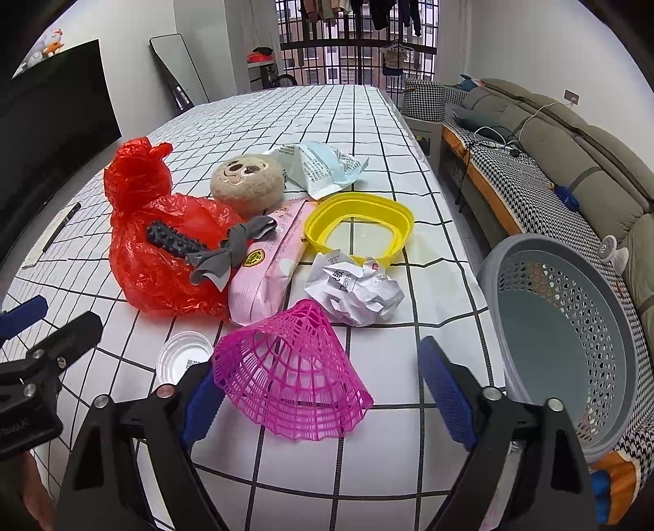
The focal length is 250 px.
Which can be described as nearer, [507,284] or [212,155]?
[507,284]

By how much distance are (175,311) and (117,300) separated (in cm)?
8.8

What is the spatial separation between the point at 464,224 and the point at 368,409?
1499 mm

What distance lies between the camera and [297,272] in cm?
16.6

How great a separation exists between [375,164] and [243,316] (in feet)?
0.747

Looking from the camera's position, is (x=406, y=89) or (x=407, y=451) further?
(x=406, y=89)

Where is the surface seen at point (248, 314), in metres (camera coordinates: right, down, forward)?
(-0.041, 0.018, 0.123)

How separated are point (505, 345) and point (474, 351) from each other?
0.062 meters

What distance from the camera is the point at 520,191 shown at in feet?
2.456

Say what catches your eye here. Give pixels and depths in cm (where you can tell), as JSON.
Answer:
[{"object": "pale blue wrapper", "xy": [323, 166], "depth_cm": 20.7}, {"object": "pink plastic mesh cone", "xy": [290, 380]}, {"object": "yellow ring-shaped dish", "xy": [359, 213]}, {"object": "tied red plastic bag", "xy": [153, 279], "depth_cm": 12.0}, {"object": "round plush toy", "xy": [247, 184], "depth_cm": 18.1}, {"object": "checked tablecloth", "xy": [367, 123], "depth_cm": 37.9}]

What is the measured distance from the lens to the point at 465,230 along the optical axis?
1283 millimetres

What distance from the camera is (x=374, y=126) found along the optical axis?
366 mm

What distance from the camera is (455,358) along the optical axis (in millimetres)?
115

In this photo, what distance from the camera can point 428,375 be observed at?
100mm

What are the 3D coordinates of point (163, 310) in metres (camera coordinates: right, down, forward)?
(-0.104, 0.020, 0.134)

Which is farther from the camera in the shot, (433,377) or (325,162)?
(325,162)

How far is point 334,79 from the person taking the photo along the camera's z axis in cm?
287.3

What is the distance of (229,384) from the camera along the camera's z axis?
10.1 cm
